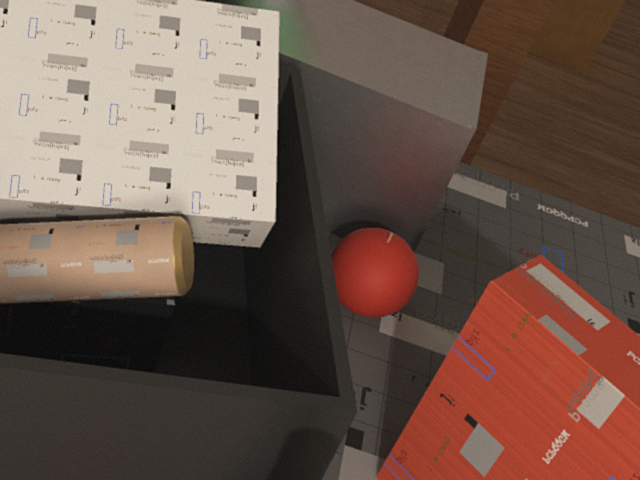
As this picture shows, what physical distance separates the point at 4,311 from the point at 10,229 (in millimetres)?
130

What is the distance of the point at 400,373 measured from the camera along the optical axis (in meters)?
0.841

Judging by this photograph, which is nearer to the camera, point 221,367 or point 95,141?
point 95,141

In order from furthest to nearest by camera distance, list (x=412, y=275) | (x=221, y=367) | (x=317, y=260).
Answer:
1. (x=412, y=275)
2. (x=221, y=367)
3. (x=317, y=260)

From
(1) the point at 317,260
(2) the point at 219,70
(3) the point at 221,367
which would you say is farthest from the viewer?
(3) the point at 221,367

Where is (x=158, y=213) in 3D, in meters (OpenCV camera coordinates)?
(-0.114, -0.019, 0.676)

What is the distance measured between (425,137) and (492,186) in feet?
0.897

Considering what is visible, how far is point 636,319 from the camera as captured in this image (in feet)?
3.331

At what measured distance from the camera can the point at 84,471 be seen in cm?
56.6

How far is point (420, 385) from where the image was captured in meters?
0.838

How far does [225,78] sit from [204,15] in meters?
0.054

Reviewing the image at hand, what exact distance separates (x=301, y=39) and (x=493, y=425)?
0.417 m

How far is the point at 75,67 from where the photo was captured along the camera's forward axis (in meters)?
0.693

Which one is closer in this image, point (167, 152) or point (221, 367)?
point (167, 152)

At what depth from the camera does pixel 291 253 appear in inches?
28.48

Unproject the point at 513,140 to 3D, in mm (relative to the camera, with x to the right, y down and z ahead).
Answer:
(621, -319, 3083)

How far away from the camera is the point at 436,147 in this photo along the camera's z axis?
0.881m

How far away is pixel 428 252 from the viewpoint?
3.244ft

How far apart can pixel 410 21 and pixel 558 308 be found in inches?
119.47

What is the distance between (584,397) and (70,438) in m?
0.308

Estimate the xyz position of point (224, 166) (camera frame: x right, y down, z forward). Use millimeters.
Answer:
(-69, -53, 696)

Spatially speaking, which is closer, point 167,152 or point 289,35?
point 167,152

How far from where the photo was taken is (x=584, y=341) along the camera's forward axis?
1.960 ft
